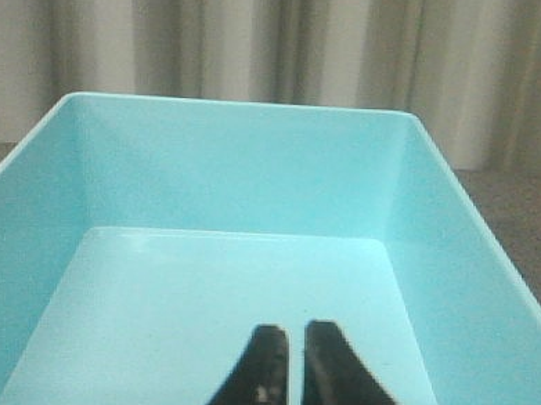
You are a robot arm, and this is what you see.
Assess if point [417, 212] is at a larger distance from the camera than point [448, 192]. Return a boolean. True
Is point [372, 325] nearer the camera than point [455, 282], or is it the reverse? point [455, 282]
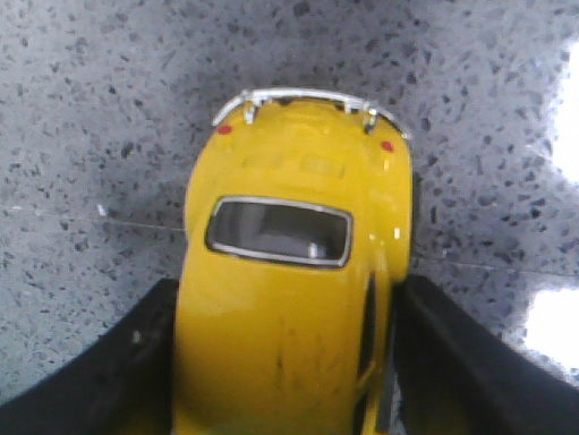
Assess if point [530, 286] is at a larger distance from the camera than point [221, 376]. Return a boolean. True
